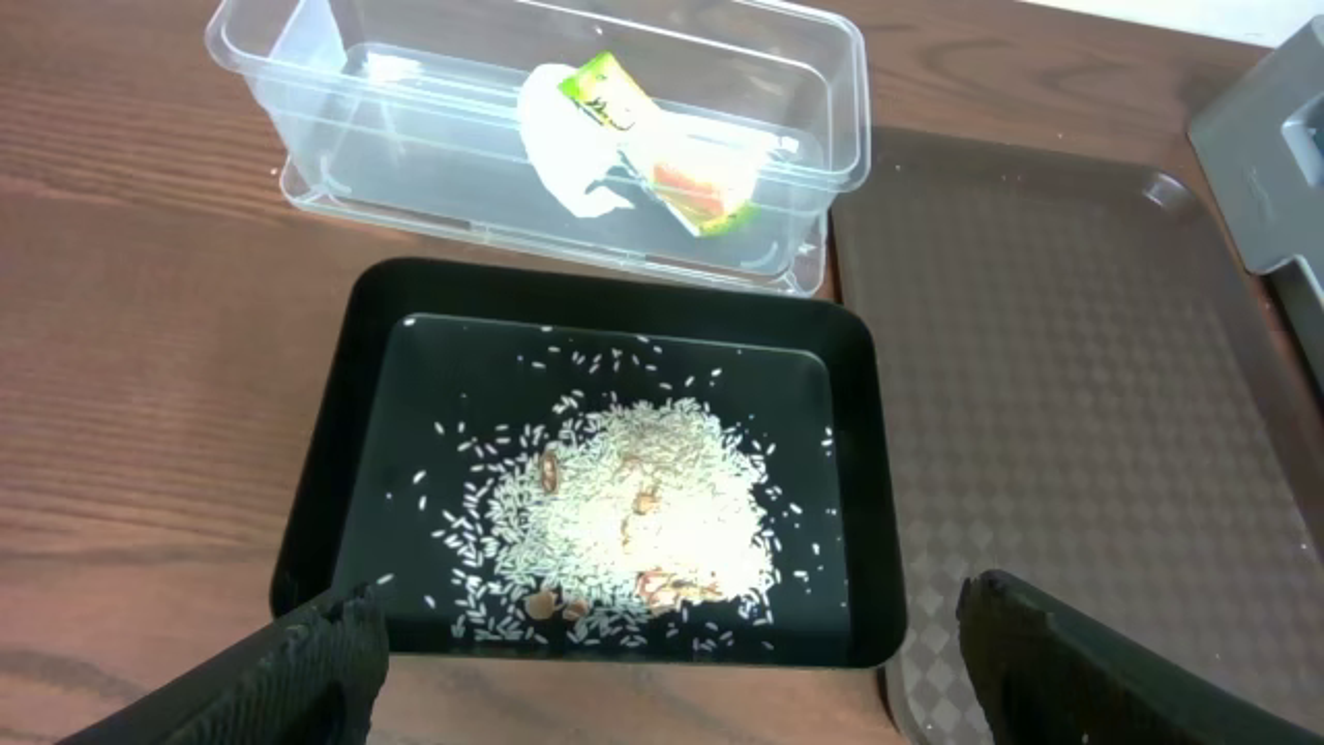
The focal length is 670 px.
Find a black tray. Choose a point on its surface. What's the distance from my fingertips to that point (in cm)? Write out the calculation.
Where the fingertips would meet: pixel (659, 612), depth ~ 9.5 cm
Black tray: pixel (452, 323), depth ~ 36.9 cm
Forward = object depth - fingertip depth = 36.9 - 9.5 = 27.4 cm
Right of the fingertips ~ -11.7 cm
Down from the fingertips ~ -6.1 cm
Distance = sqrt(forward**2 + right**2 + down**2) = sqrt(27.4**2 + (-11.7)**2 + (-6.1)**2) = 30.4 cm
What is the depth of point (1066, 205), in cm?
48.9
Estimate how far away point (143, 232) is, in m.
0.368
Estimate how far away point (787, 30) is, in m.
0.385
